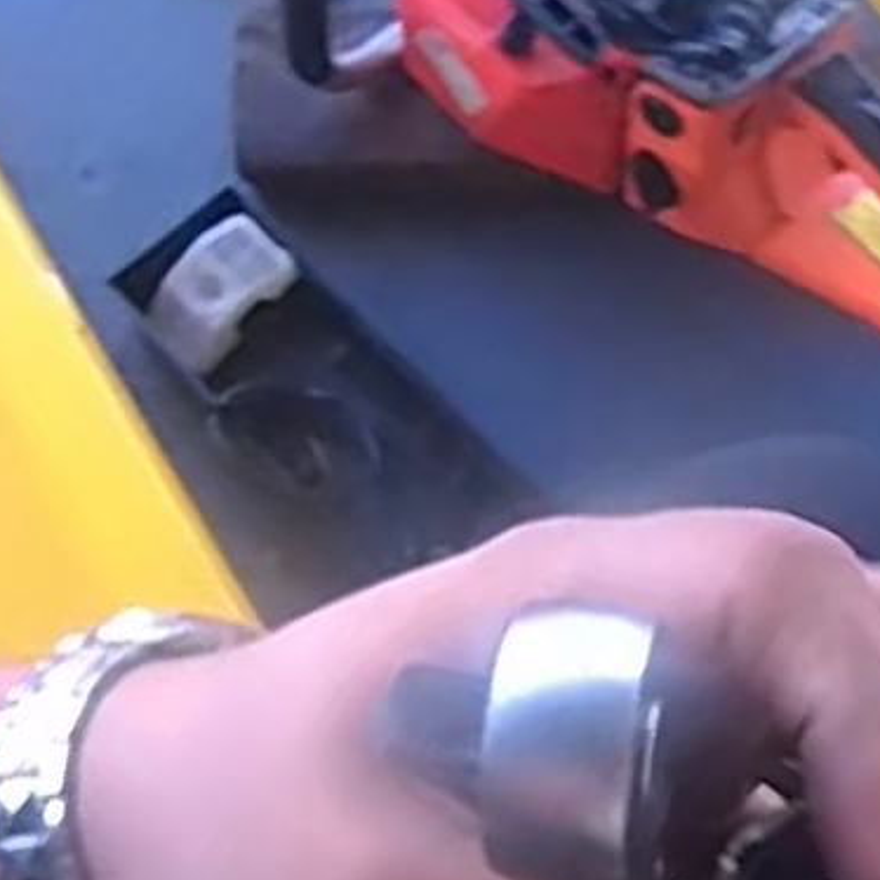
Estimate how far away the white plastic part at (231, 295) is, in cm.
94.4
